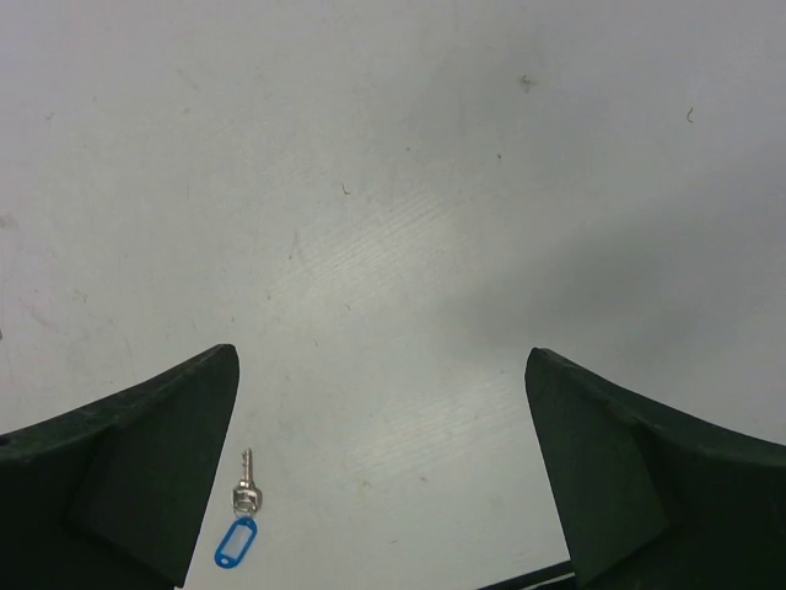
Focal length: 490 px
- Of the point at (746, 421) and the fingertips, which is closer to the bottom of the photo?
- the point at (746, 421)
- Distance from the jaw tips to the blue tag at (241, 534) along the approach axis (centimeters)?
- 2.4 cm
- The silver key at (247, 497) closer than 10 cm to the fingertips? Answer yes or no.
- no
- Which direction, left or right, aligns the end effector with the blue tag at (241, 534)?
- left
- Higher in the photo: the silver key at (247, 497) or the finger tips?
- the finger tips
